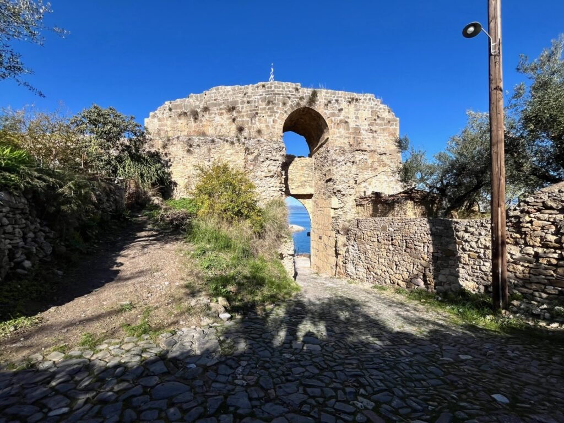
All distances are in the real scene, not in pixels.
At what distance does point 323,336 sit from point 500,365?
2.40m

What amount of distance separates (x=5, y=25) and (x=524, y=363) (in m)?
10.7

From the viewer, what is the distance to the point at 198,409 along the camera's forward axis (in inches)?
87.5

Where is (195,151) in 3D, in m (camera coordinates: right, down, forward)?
(-4.09, -2.86, 11.71)

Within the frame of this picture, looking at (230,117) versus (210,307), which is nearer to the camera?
(210,307)

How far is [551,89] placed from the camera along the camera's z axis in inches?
285

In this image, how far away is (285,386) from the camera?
2650mm

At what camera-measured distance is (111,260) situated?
6.16 meters

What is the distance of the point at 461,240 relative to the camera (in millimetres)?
6855

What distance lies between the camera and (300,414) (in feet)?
7.35

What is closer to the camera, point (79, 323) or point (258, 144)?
point (79, 323)

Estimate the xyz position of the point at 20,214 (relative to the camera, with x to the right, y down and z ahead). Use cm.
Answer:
(-498, 6, 470)

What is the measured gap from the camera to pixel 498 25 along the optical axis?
5.53 metres

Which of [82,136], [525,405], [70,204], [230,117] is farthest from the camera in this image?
[230,117]

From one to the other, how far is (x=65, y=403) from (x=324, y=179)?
12.3m

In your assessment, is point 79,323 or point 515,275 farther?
point 515,275

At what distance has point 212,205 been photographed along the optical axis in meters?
8.51

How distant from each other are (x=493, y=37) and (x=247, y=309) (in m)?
8.12

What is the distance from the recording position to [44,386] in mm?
2410

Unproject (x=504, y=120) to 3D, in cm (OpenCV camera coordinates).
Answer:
(815, -332, 902)

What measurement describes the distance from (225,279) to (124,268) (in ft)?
7.97

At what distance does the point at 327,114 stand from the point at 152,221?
951cm

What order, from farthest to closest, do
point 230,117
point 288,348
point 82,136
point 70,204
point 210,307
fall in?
point 230,117 → point 82,136 → point 70,204 → point 210,307 → point 288,348
